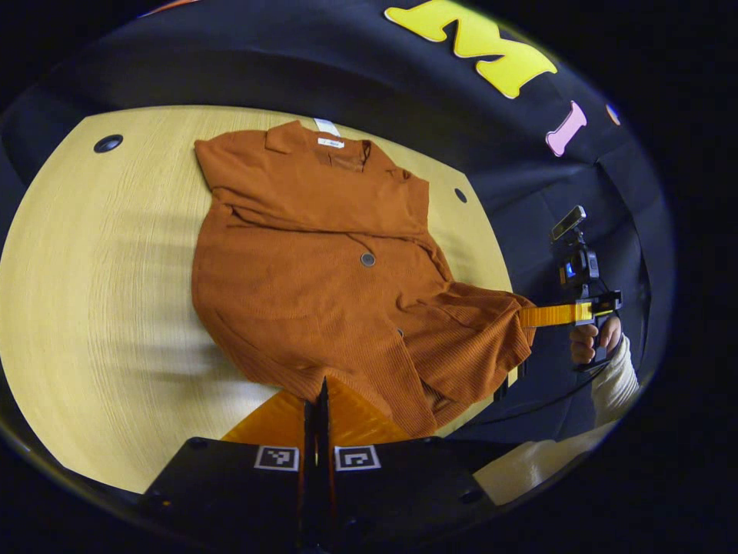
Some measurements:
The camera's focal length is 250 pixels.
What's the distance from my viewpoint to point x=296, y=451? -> 0.061 meters
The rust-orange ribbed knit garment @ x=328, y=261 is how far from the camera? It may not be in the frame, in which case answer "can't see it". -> 0.336 meters
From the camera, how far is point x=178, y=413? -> 0.180 meters
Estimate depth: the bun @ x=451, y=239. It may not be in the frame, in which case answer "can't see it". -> can't see it
